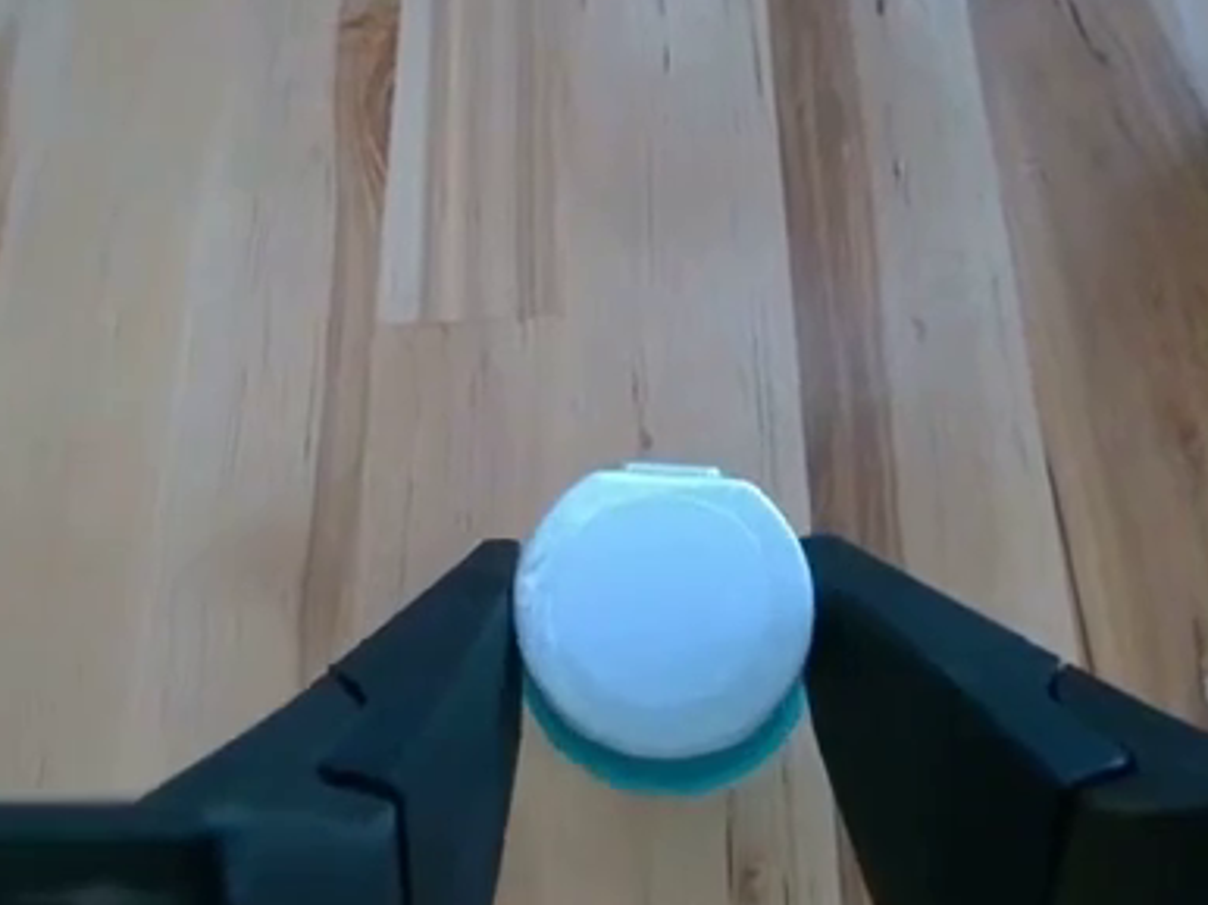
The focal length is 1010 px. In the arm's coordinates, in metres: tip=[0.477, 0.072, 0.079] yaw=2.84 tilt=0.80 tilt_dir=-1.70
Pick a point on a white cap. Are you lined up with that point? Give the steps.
White cap: at (661, 593)
Spot straight below the gripper: (676, 571)
Error right in the image ≈ 0.000 m
Error up in the image ≈ -0.006 m
Image right, in the arm's axes = (cos(yaw), sin(yaw)) = (cos(2.84), sin(2.84)) = (-0.955, 0.297)
Image up, in the arm's axes = (-sin(yaw), cos(yaw)) = (-0.297, -0.955)
Move = error right · image right + error up · image up = 0.000 · (-0.955, 0.297) + (-0.006) · (-0.297, -0.955) = (0.002, 0.006) m
Target = tip + move = (0.477, 0.072) + (0.002, 0.006) = (0.479, 0.078) m
Length of the move = √(0.002² + 0.006²) = 0.006 m
Lined up (within 0.02 m)? 0.006 < 0.02, so yes
